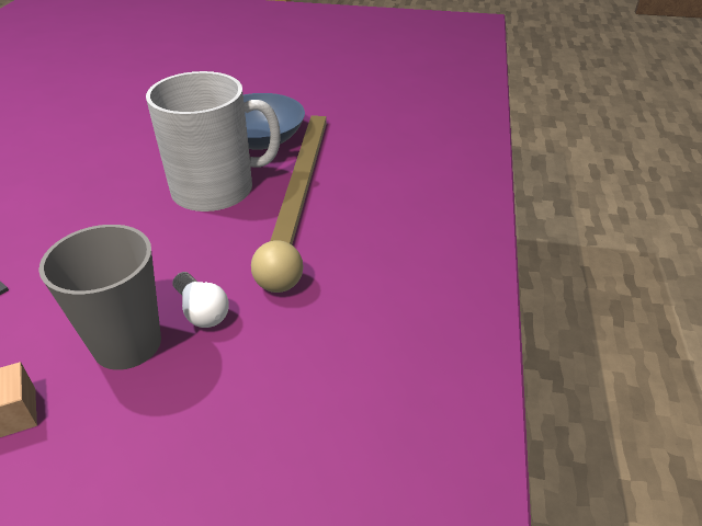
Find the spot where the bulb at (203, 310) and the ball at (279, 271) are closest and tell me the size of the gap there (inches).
1.1 inches.
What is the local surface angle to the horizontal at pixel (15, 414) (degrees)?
90°.
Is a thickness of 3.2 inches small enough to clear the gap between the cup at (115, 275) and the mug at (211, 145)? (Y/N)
Y.
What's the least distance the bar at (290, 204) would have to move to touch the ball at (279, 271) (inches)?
0.6 inches.
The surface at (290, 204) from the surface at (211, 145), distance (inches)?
3.6 inches.
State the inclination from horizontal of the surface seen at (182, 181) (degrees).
88°.
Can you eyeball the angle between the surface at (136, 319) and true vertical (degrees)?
7°.
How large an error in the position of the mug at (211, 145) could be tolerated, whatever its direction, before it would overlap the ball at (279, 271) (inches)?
4.1 inches.
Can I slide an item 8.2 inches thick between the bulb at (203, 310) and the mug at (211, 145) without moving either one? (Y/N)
N.
